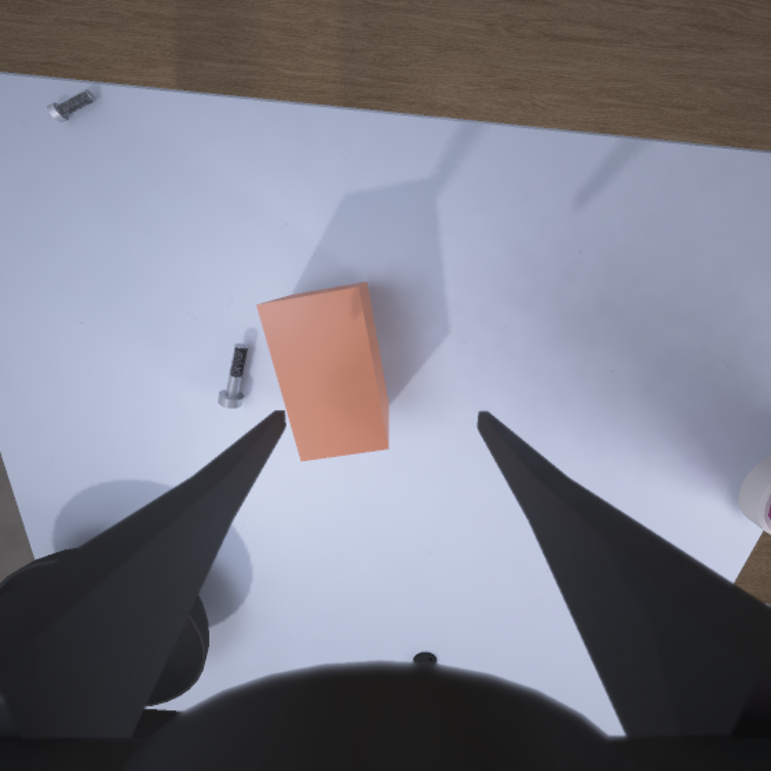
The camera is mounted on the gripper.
Operator: How far past the fingertips, in the pointing direction, is the bolt at <70, 106>?
Robot: Looking down the gripper's axis, the fingertips are behind the bolt at <70, 106> by 11.2 cm.
Operator: Along the approach direction, how far is the block past the fingertips?
Robot: The remaining forward travel before the fingers are even with the block is 4.7 cm.
Operator: lateral delta fingertips to the block
Robot: I need to move sideways to line up with the block, and the move is 3.1 cm left.
